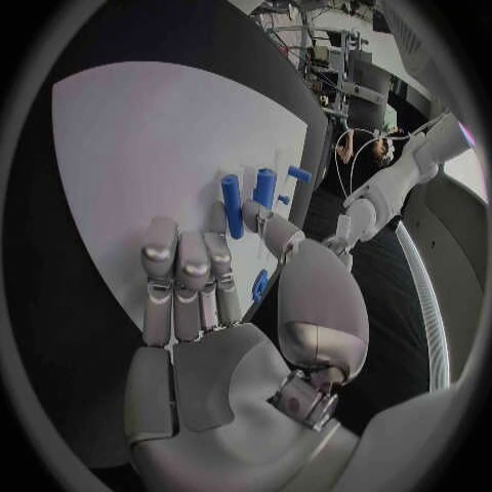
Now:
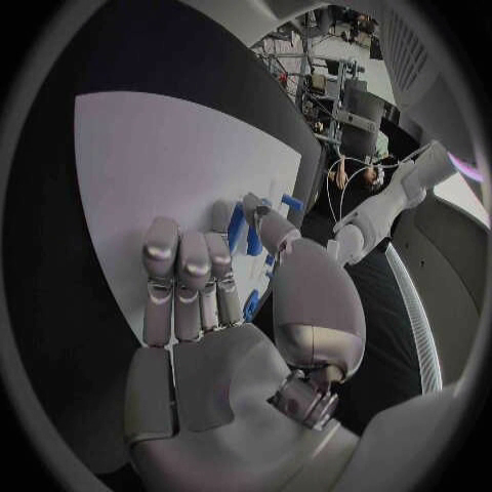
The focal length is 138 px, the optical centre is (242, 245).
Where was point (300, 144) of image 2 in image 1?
[306, 114]
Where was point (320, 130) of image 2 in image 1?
[325, 104]
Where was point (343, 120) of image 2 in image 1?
[349, 92]
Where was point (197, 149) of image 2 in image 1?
[190, 115]
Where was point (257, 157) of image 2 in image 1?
[260, 124]
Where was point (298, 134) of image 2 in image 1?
[304, 103]
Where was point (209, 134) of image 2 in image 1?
[204, 99]
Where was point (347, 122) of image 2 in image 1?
[354, 94]
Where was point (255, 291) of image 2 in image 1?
[264, 271]
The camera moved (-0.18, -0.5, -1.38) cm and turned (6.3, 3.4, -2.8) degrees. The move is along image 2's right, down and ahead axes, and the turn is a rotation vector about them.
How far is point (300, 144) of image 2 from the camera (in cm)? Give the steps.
In image 1: (306, 114)
Lens distortion: too large to triangulate
Estimated depth: about 28.1 cm
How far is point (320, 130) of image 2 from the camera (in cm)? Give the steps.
In image 1: (325, 104)
Lens distortion: too large to triangulate
Estimated depth: about 127.0 cm
